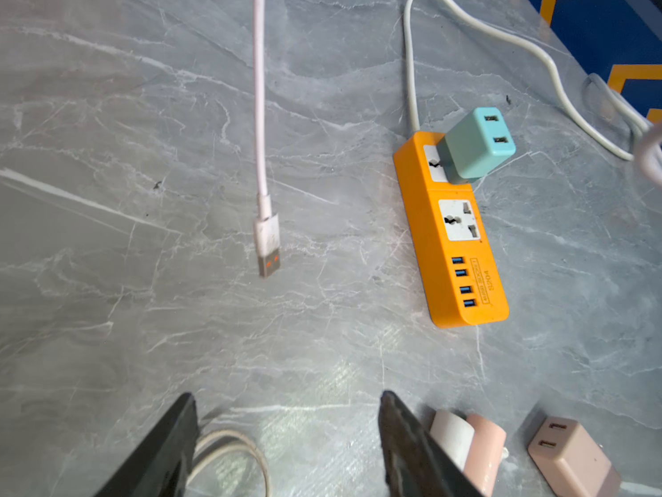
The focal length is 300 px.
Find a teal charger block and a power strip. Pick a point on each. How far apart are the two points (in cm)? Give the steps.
Teal charger block: pixel (481, 144), depth ≈ 22.3 cm
Power strip: pixel (465, 296), depth ≈ 22.7 cm
Offset across the image ≈ 10.7 cm
Depth offset = 22.7 - 22.3 = 0.4 cm
Distance = sqrt(offset across the image^2 + depth offset^2) = sqrt(10.7^2 + 0.4^2) = 10.7 cm
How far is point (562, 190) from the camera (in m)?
0.341
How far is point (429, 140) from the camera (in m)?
0.266
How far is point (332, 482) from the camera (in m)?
0.193
